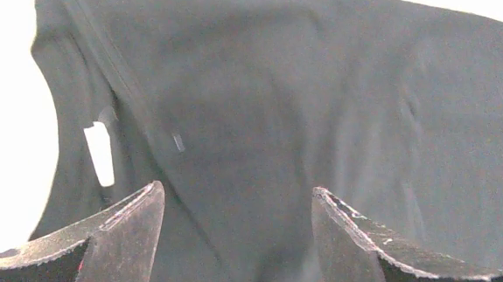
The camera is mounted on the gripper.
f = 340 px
The dark cloth at column 245, row 96: how far in front of the fingers, along the direction the hand points? Roughly is fine. Write numbers in words. eleven centimetres
